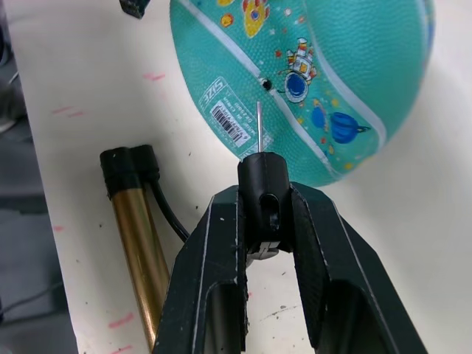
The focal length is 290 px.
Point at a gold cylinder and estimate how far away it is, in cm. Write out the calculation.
Pixel: (141, 245)
Edges: (130, 272), (165, 264)
Span in the image = sqrt((165 - 130)^2 + (272 - 264)^2) = 36 px
Physical span: about 2.6 cm
Depth = focal length * physical span / span in the image = 290 * 2.6 / 36 = 20.9 cm
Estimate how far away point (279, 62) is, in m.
0.177
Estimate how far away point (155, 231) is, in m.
0.230
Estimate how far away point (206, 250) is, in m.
0.067
